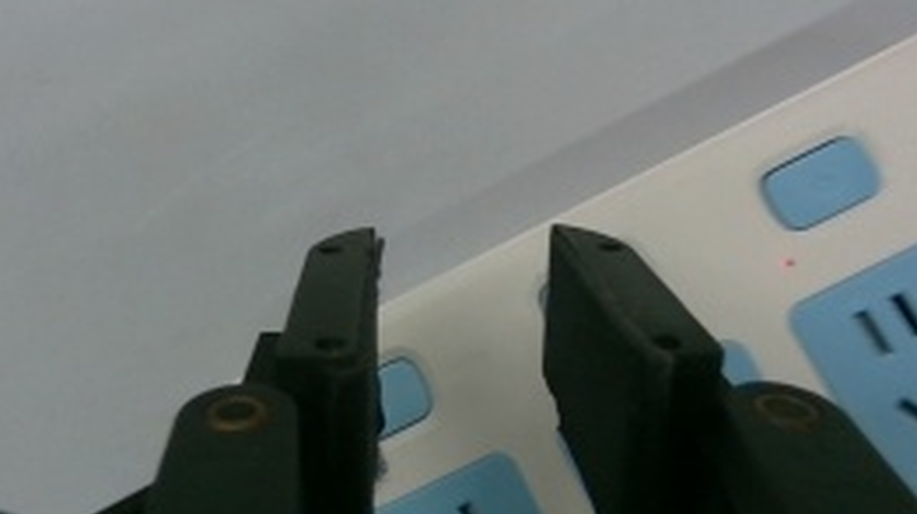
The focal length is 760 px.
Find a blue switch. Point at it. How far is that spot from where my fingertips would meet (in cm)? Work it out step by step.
Where the fingertips would meet: pixel (467, 288), depth: about 11.4 cm
Blue switch: pixel (820, 180), depth: about 12.7 cm
Ahead = object depth - fingertip depth = 12.7 - 11.4 = 1.3 cm
Right of the fingertips: about 6.1 cm
Down from the fingertips: about -1.7 cm
Straight-line distance = sqrt(ahead^2 + right^2 + down^2) = sqrt(1.3^2 + 6.1^2 + (-1.7)^2) = 6.5 cm
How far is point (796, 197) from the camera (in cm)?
12.7
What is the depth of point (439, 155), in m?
0.170
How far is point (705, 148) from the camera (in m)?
0.132
